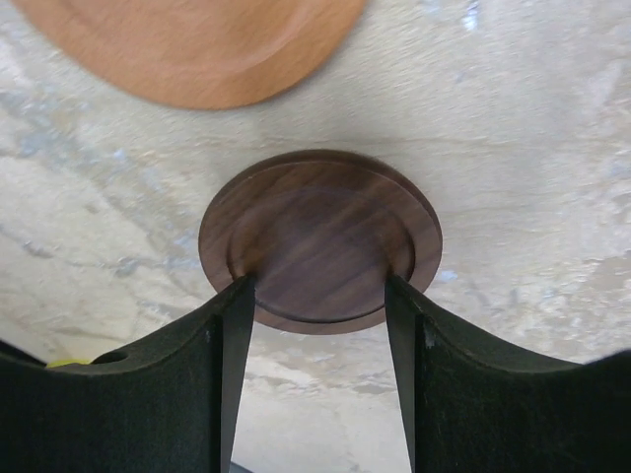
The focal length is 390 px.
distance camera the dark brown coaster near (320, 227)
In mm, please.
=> 132 millimetres.
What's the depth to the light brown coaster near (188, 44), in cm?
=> 9.5 centimetres.
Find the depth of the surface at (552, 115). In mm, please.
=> 113 millimetres.
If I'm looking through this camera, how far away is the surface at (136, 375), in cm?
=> 5.7 centimetres.
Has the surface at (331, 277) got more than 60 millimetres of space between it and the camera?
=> Yes.
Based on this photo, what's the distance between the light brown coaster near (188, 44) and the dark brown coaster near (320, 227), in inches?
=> 2.6 inches.
